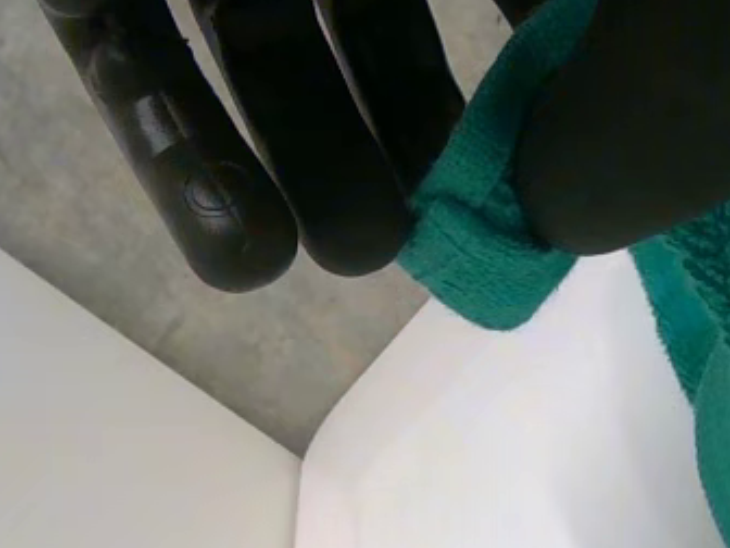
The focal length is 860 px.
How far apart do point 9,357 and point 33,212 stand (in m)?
0.143

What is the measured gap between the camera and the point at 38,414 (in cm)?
51.4

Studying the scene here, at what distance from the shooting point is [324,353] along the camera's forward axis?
2.233ft

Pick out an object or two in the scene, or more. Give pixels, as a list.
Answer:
- towel [485, 238]

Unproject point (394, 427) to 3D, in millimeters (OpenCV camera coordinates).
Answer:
(20, 98, 545)

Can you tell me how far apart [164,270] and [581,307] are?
0.352 metres

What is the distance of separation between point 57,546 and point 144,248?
26.8 cm

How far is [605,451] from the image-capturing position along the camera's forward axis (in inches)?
12.63

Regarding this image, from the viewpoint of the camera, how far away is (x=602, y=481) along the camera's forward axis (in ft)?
1.012

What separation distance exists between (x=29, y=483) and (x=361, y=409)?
237mm

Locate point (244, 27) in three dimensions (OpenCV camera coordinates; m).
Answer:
(-0.018, -0.037, 0.130)

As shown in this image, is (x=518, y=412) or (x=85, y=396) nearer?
(x=518, y=412)

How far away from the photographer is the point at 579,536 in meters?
0.300

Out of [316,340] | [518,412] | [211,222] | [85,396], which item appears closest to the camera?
[211,222]

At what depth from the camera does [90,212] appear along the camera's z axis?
64.5cm

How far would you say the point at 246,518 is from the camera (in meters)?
0.557

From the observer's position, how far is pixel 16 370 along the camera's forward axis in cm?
53.4
